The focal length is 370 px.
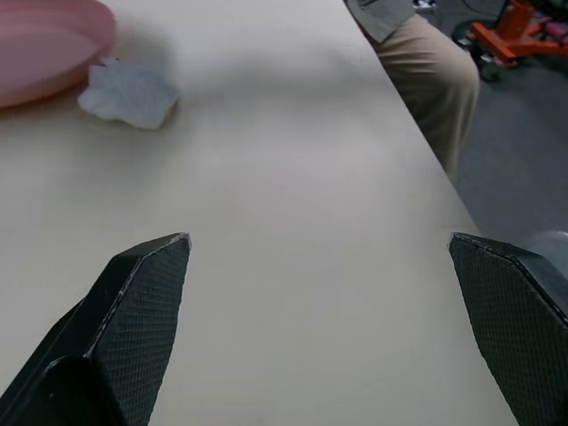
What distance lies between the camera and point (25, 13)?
0.39 metres

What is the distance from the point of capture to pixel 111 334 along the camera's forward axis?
6.0 centimetres

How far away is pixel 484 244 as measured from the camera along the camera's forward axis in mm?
85

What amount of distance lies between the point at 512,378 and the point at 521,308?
1.5 cm

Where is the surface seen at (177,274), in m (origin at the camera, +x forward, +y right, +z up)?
(0.092, -0.026, -0.015)

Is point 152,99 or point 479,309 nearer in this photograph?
point 479,309

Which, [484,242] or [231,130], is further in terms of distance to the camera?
[231,130]

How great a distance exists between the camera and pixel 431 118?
0.91 metres

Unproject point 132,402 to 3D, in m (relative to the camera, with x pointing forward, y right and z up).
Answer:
(0.064, -0.027, -0.033)

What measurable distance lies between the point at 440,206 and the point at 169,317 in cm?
21.3

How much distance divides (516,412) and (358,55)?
0.36 metres

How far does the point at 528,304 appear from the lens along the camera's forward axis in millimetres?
67

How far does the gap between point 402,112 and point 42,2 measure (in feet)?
1.29

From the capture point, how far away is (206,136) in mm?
286

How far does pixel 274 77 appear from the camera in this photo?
33.9cm

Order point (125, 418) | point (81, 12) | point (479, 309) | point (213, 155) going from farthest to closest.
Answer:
1. point (81, 12)
2. point (213, 155)
3. point (479, 309)
4. point (125, 418)

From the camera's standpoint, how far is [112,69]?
30.4cm

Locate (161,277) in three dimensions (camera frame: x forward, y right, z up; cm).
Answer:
(8.1, -2.7, -1.4)

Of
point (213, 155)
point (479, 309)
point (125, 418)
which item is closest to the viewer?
point (125, 418)

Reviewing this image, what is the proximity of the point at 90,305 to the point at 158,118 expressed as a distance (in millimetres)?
253

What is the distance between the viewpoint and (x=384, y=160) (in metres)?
0.28

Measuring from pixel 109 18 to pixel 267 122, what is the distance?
20.7 cm

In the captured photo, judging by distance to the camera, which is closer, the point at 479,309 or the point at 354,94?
the point at 479,309
